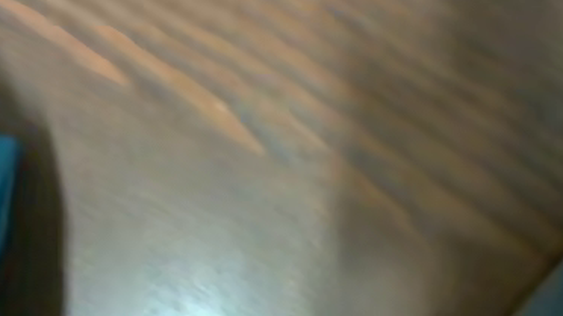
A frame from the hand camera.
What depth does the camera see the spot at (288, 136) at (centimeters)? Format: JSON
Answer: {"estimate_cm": 21}
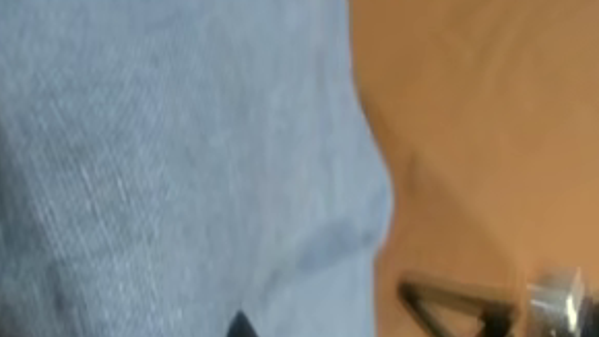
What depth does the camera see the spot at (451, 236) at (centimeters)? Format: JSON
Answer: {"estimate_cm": 100}
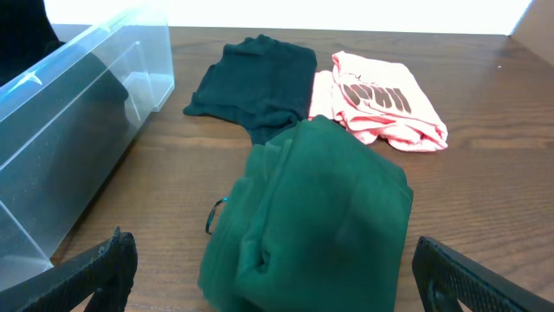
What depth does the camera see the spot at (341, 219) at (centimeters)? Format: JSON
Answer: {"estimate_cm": 19}
